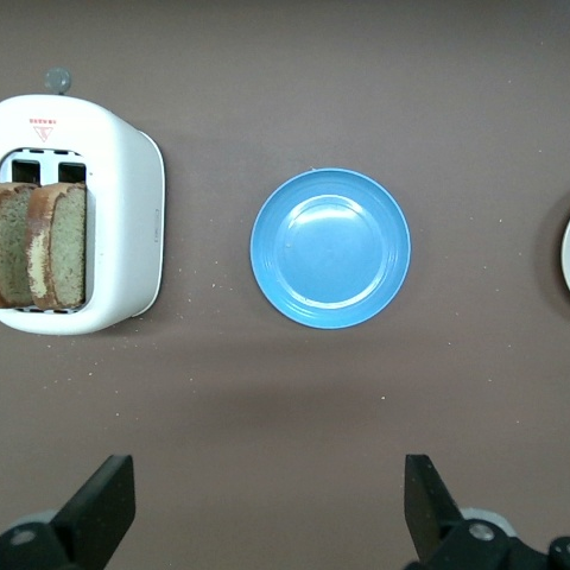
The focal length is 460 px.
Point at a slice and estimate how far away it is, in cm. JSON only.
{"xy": [56, 210], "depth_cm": 36.1}
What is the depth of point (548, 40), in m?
0.57
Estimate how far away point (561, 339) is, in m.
0.62
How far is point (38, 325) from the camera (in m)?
0.43
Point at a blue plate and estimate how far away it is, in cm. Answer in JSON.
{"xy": [331, 248], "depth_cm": 58.8}
